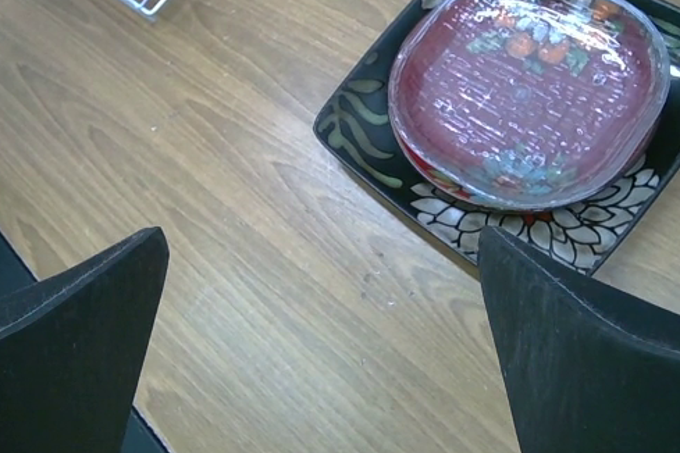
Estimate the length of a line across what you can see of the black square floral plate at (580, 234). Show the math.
True size ≈ 19.2 cm
Edges: (409, 4), (658, 191)
Size in pixels = √((658 - 409)² + (191 - 4)²) = 311 px
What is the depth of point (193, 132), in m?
0.419
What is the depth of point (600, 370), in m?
0.078
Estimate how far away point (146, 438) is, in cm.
34.9
